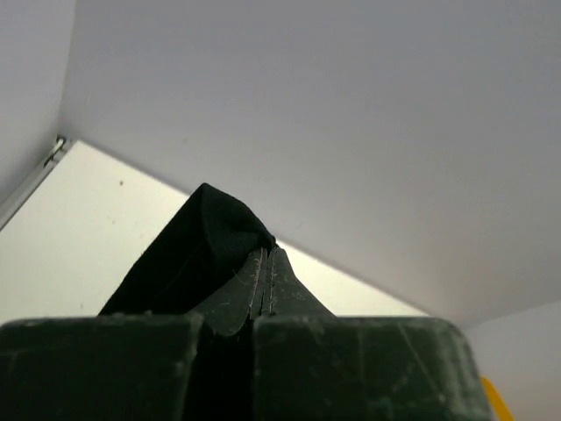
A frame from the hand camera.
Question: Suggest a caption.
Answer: Gripper with dark fabric over a white surface

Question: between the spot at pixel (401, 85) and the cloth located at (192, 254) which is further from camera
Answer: the spot at pixel (401, 85)

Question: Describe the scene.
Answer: Two dark gripper fingers reach in from the bottom of the view, with a dark, cloth-like item bunched up at their tips. Behind them is a bright white surface bordered by plain grey areas. A small bit of yellow shows at the lower right.

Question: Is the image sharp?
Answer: No, it is somewhat soft and grainy, and the dark areas show little detail.

